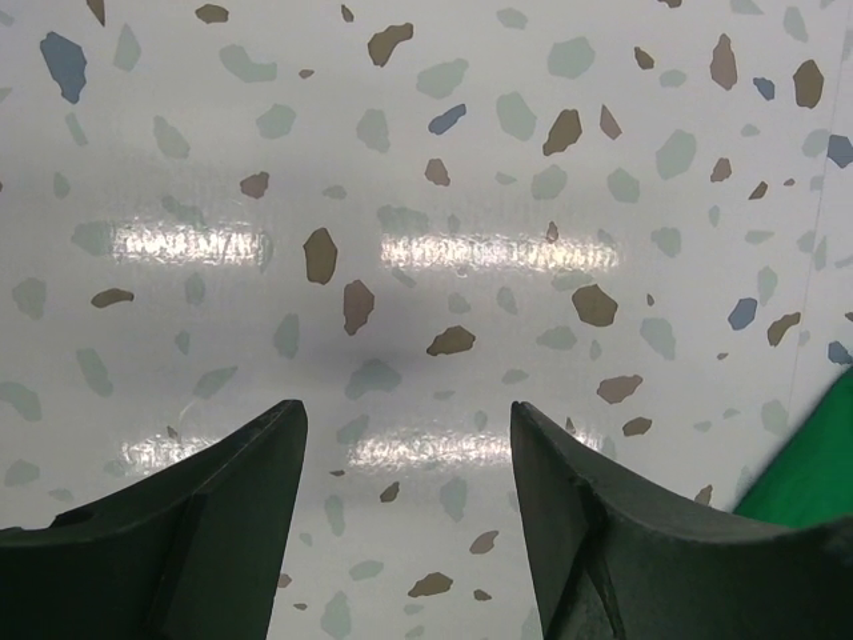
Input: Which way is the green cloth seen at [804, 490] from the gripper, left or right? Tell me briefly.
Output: I'd say right.
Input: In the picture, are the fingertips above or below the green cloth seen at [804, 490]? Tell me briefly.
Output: In the picture, the fingertips are above the green cloth seen at [804, 490].
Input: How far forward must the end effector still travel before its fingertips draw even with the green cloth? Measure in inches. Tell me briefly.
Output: About 0.7 inches.
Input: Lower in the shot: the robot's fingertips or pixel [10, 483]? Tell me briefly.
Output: In the shot, pixel [10, 483] appears lower than the robot's fingertips.
